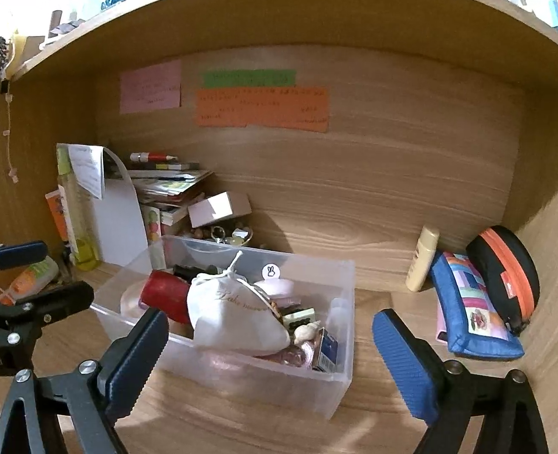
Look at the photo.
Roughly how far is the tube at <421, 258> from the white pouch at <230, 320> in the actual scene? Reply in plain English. Measured point to point, the tube at <421, 258> and the white pouch at <230, 320> are 28.9 cm apart.
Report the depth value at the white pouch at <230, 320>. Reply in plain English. The z-distance from the camera to the white pouch at <230, 320> is 19.0 cm.
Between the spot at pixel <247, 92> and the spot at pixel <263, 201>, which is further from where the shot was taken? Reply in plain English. Ranking the spot at pixel <263, 201> and the spot at pixel <247, 92> by depth, the farther comes out as the spot at pixel <263, 201>.
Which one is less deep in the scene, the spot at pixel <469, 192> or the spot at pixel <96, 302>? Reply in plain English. Between the spot at pixel <469, 192> and the spot at pixel <96, 302>, the one closer to the camera is the spot at pixel <96, 302>.
